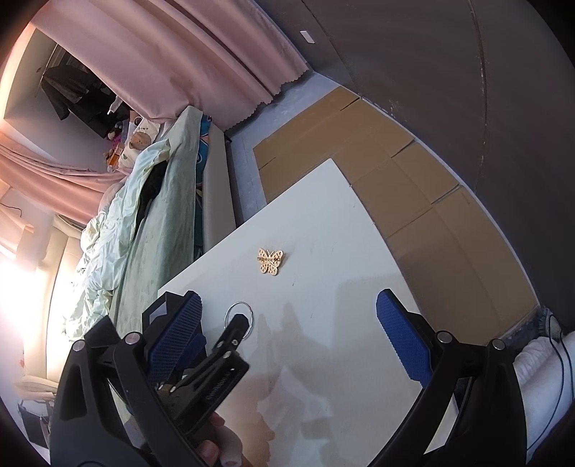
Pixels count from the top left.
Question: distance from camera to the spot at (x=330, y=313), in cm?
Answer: ~19.7 centimeters

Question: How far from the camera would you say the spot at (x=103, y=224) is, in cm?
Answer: ~111.3 centimeters

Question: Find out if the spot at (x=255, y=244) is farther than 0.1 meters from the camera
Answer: yep

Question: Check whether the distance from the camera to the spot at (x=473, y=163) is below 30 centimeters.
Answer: nope

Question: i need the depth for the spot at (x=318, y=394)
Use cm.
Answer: ~16.6 centimeters

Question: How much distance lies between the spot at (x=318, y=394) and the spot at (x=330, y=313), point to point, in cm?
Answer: ~8.4 centimeters

